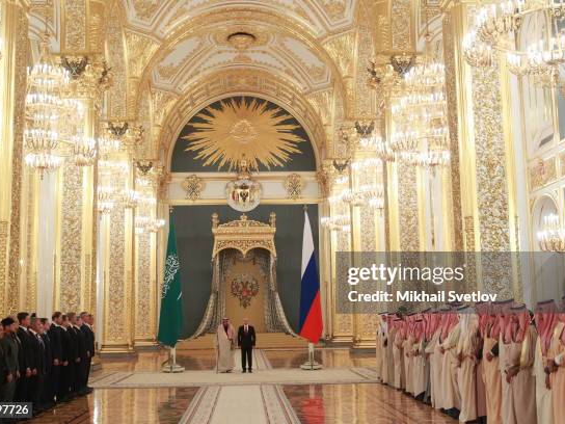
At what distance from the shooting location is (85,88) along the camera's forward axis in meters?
14.4

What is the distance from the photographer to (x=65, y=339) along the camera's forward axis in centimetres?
1057

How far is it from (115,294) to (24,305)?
5.29 meters

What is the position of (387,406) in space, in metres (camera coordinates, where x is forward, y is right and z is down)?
(9.54, 1.47, 2.72)

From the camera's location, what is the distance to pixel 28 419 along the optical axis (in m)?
8.61

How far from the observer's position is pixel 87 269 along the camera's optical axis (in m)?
14.2

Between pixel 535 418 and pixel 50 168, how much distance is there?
8.91 m

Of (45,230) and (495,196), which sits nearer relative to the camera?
(495,196)

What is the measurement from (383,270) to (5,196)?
401 inches

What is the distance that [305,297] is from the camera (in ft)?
52.0

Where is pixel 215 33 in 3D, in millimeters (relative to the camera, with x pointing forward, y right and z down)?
(23002, -2257, -6001)

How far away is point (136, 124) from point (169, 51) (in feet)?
8.60

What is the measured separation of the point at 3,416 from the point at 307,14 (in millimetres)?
15508

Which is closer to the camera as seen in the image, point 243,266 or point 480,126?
point 480,126

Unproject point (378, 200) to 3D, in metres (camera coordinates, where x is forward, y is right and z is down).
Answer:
(17.75, 2.49, -0.31)

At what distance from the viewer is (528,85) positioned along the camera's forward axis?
12175mm

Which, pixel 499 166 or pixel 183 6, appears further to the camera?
pixel 183 6

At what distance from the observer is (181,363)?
62.7ft

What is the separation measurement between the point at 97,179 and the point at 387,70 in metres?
6.70

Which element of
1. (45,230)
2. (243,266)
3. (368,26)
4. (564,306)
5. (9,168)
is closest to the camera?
(564,306)

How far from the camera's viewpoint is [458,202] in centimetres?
961

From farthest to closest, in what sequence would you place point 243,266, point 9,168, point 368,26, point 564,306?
point 243,266, point 368,26, point 9,168, point 564,306

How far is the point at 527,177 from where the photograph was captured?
12120 millimetres
